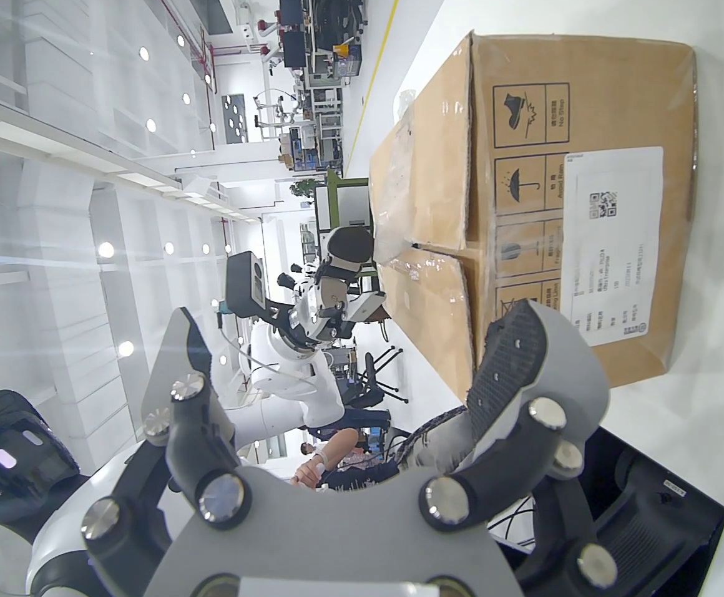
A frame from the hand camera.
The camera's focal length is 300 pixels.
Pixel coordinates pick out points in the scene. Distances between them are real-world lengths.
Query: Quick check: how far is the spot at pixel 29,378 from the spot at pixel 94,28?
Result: approximately 5181 mm
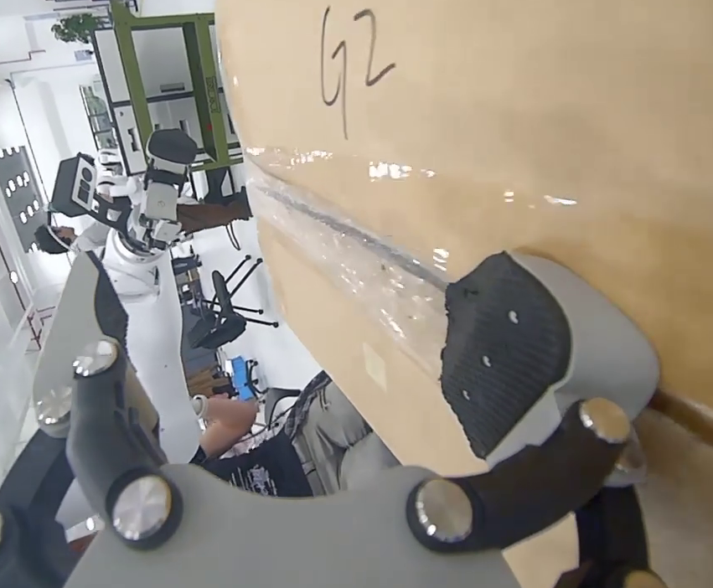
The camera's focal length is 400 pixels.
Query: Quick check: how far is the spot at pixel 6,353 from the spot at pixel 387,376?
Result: approximately 6975 mm
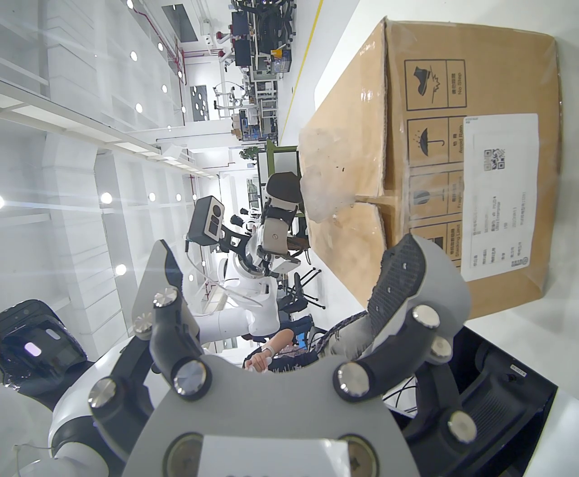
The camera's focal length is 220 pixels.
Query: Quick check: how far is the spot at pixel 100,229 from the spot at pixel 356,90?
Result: approximately 5986 mm
